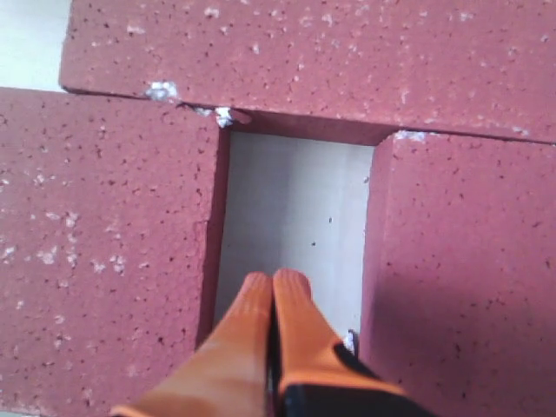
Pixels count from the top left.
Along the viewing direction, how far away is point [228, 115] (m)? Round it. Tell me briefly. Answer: 0.16 meters, roughly.
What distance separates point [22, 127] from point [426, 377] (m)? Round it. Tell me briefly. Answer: approx 0.18 meters
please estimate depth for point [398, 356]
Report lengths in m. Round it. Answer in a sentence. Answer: Its depth is about 0.15 meters.
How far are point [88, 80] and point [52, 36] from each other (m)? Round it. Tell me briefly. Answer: Looks like 0.07 meters.
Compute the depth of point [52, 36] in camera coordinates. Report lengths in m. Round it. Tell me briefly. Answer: Looks like 0.21 meters.
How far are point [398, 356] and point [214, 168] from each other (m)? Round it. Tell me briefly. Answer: Roughly 0.10 meters.
